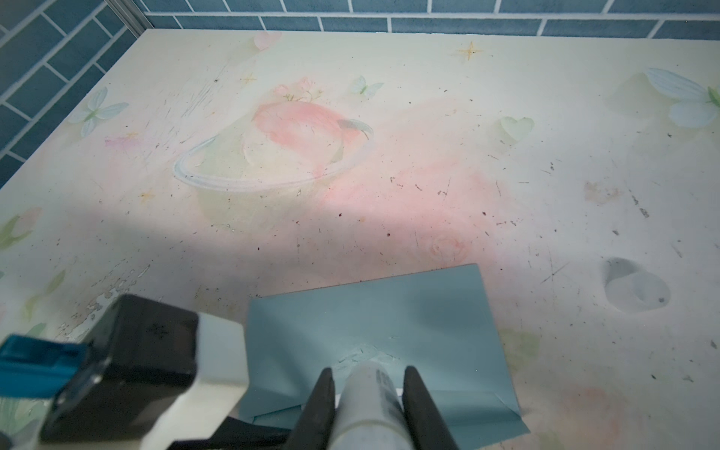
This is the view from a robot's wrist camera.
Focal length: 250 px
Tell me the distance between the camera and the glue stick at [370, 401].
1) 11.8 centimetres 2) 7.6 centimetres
2)
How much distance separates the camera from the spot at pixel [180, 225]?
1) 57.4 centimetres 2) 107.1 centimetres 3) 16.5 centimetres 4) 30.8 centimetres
4)
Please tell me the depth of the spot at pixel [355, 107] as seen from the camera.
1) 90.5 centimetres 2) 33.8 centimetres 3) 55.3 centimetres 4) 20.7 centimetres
2)
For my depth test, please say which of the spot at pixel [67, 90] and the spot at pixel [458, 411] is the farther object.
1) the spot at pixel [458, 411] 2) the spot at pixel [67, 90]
2)
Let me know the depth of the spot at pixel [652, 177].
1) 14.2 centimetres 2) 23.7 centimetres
2)
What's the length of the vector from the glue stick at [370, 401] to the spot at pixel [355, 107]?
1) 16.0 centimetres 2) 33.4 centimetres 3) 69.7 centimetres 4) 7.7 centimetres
2)
